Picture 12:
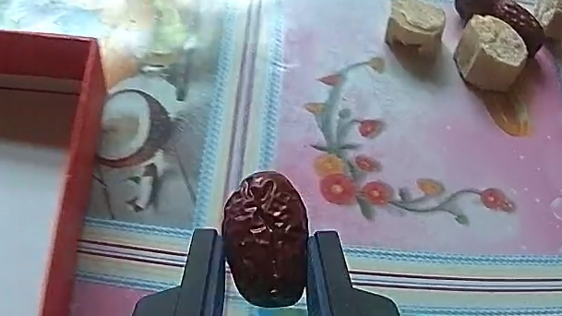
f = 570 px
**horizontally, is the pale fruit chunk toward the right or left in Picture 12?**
Right

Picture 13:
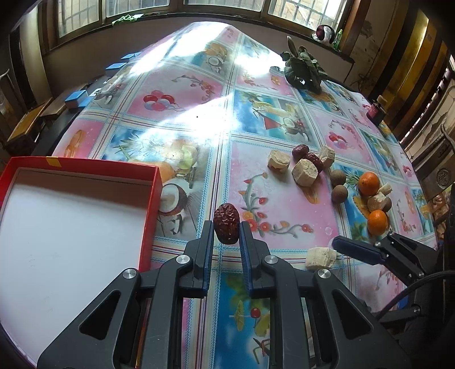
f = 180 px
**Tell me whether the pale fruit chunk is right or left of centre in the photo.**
Right

